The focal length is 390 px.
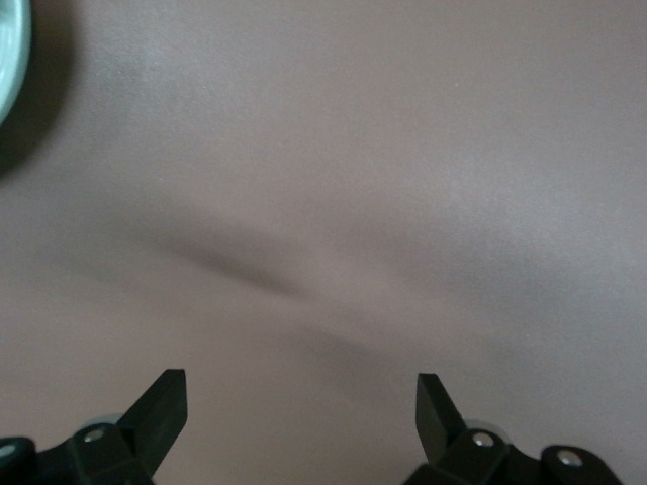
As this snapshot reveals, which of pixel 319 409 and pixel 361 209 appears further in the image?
pixel 319 409

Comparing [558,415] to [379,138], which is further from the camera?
[558,415]

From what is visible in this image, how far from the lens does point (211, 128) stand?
224mm

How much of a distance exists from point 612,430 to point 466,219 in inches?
7.71

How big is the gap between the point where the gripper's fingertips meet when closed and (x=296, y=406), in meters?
0.114

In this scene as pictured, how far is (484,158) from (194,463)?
282 millimetres

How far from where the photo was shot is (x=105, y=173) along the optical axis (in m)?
0.227

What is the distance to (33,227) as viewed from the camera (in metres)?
0.233

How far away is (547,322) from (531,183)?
0.095 m

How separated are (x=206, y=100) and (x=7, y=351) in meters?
0.207

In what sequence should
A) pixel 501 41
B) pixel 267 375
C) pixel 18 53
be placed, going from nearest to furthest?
1. pixel 18 53
2. pixel 501 41
3. pixel 267 375

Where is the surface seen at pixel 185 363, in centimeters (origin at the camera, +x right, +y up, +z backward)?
(-9.3, -7.7, -25.7)

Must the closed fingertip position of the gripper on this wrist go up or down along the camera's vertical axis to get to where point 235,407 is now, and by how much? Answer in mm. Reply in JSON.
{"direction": "down", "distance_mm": 47}

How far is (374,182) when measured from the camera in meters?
0.234

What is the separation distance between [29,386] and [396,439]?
25.1cm

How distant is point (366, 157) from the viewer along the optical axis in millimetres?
230

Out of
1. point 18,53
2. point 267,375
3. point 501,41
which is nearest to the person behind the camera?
point 18,53

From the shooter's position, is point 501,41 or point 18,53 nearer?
point 18,53

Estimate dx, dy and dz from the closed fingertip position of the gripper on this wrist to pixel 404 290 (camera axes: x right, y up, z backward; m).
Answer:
(0.060, 0.034, -0.086)

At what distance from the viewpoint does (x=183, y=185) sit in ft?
0.756

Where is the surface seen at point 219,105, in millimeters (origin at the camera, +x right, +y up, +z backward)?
(-61, 80, -221)

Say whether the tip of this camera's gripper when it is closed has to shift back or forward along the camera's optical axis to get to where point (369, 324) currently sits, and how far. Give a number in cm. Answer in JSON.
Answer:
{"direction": "forward", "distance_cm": 9.1}

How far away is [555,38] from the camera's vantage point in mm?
219

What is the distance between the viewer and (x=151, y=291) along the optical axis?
245mm

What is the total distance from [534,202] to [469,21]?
11.2 centimetres

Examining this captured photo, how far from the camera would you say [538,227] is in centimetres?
24.3

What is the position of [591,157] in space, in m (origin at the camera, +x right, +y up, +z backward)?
(0.160, 0.054, -0.234)
